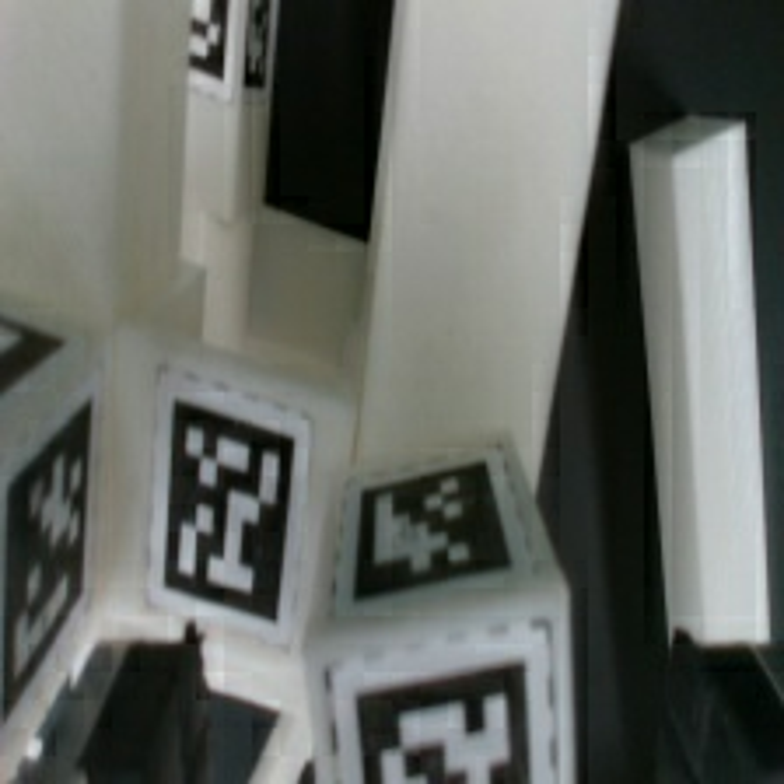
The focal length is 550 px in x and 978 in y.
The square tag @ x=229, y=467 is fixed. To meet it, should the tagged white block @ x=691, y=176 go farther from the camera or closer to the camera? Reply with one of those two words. closer
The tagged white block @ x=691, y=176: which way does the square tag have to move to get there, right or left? right
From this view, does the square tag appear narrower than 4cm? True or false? true
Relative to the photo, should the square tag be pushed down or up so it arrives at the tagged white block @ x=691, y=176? up
